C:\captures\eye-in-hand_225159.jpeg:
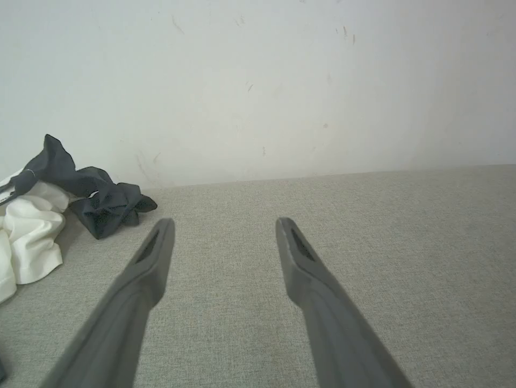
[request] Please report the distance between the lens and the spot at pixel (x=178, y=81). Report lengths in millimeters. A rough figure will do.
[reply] Close to 458 mm.
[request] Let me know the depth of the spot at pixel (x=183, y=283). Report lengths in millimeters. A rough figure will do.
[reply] Approximately 254 mm.
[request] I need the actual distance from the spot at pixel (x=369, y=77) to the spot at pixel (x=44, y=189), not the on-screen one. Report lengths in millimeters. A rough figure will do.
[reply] Approximately 551 mm.
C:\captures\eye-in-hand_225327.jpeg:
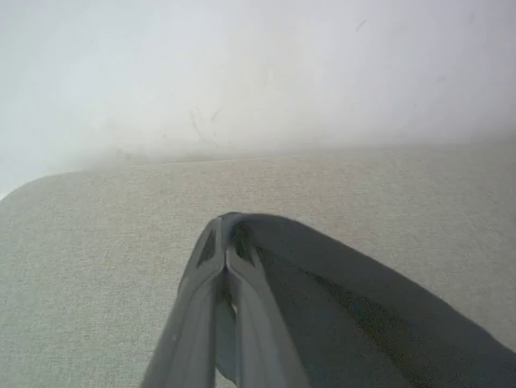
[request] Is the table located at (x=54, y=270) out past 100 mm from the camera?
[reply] Yep.
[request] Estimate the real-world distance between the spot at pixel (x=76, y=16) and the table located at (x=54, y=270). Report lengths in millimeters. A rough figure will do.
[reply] It comes to 302 mm.
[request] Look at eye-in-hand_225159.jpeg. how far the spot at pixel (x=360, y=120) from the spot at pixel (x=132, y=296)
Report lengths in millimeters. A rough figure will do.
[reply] Straight line: 565 mm.
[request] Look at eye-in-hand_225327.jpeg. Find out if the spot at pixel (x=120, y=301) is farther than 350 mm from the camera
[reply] Nope.
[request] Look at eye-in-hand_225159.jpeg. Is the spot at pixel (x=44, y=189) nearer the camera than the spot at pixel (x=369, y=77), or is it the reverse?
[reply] It's the spot at pixel (x=44, y=189).
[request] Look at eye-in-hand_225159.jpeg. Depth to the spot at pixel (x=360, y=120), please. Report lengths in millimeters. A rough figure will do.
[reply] Estimated at 549 mm.
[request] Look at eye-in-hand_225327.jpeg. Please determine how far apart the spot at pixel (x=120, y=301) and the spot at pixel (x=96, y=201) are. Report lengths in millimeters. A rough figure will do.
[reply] Just about 147 mm.
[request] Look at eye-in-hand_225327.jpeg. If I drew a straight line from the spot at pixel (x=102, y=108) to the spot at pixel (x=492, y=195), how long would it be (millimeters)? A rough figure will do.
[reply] Best guess: 571 mm.
